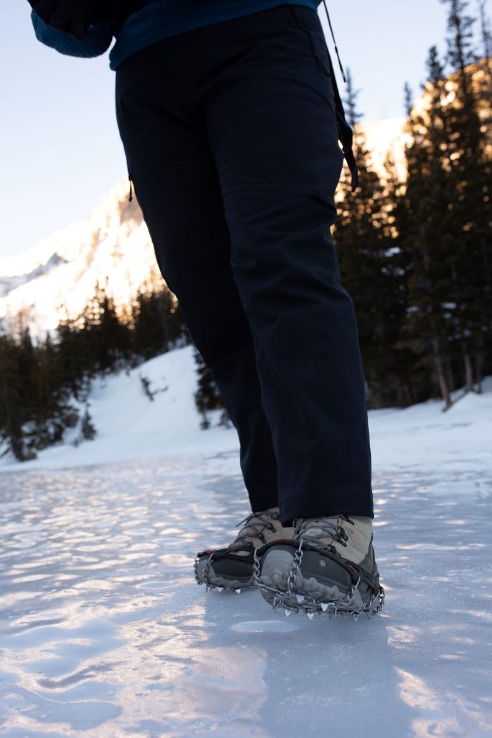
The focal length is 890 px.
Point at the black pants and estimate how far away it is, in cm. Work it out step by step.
Position in the image: (256, 245)
Edge pixels: (209, 27), (315, 514)
Size in pixels = sqrt((315 - 209)^2 + (514 - 27)^2) = 498 px
True size ≈ 97.2 cm
Distance = focal length * true size / size in pixels = 890 * 97.2 / 498 = 173.7 cm
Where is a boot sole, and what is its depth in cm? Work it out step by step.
Position in the image: (310, 589)
Edge pixels: (259, 573), (378, 610)
Size in pixels = sqrt((378 - 259)^2 + (610 - 573)^2) = 125 px
True size ≈ 19.8 cm
Distance = focal length * true size / size in pixels = 890 * 19.8 / 125 = 141.0 cm
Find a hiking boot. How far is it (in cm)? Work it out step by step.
Position in the image: (323, 568)
Edge pixels: (257, 574), (375, 564)
Size in pixels = sqrt((375 - 257)^2 + (574 - 564)^2) = 118 px
True size ≈ 19.2 cm
Distance = focal length * true size / size in pixels = 890 * 19.2 / 118 = 144.8 cm
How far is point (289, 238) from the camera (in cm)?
167.4
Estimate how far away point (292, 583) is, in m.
1.416
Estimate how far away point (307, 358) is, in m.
1.621
